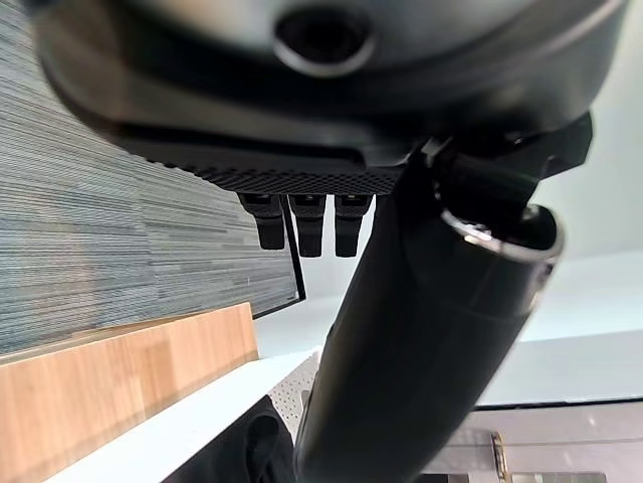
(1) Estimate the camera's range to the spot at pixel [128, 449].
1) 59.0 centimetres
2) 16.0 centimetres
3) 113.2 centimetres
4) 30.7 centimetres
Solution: 4) 30.7 centimetres
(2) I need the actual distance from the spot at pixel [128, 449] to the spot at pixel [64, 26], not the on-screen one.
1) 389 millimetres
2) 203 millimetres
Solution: 1) 389 millimetres
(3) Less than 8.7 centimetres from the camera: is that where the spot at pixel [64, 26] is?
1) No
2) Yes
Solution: 2) Yes
